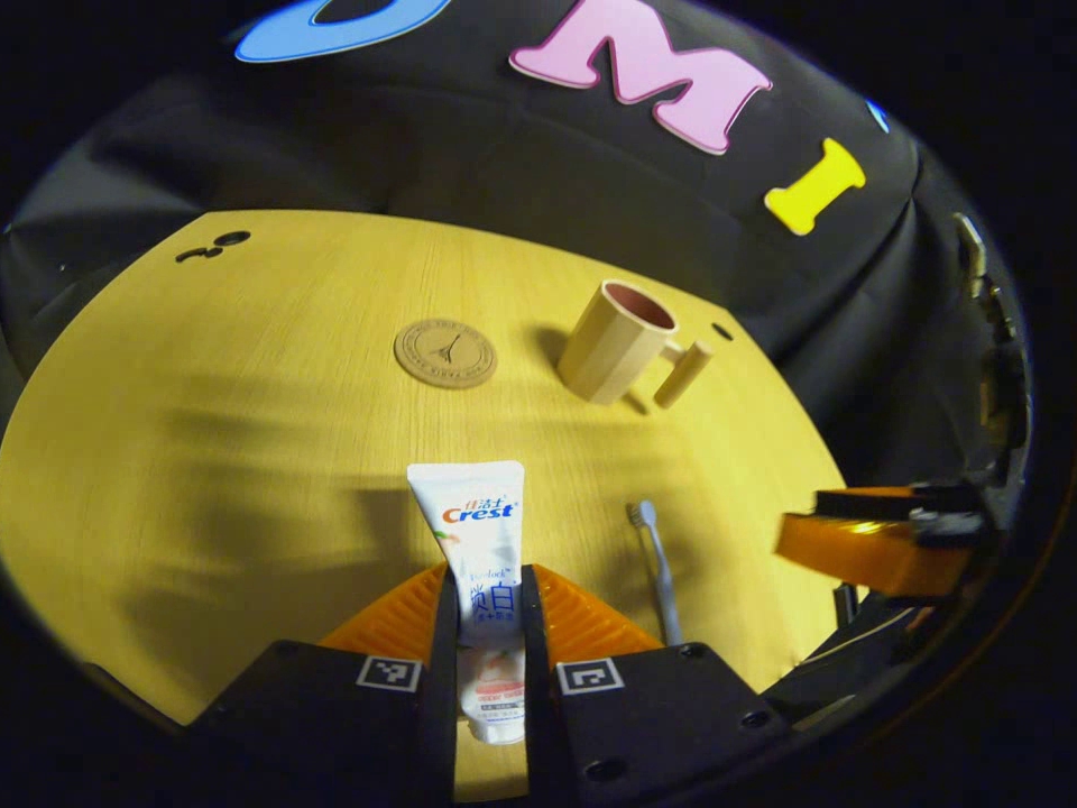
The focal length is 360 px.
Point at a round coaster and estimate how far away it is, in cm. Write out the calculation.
Location: (443, 349)
Opposite edges: (395, 345), (495, 361)
Size in pixels = √((495 − 395)² + (361 − 345)²) = 101 px
True size ≈ 9.4 cm
Distance from the camera = focal length × true size / size in pixels = 360 × 9.4 / 101 = 33.5 cm
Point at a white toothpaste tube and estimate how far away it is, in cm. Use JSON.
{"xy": [468, 492], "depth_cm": 10.8}
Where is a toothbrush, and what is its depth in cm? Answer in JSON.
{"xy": [643, 512], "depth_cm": 25.5}
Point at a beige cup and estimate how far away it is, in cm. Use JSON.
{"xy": [627, 327], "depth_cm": 26.6}
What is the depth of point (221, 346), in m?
0.247
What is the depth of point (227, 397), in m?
0.222
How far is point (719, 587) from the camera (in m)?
0.234
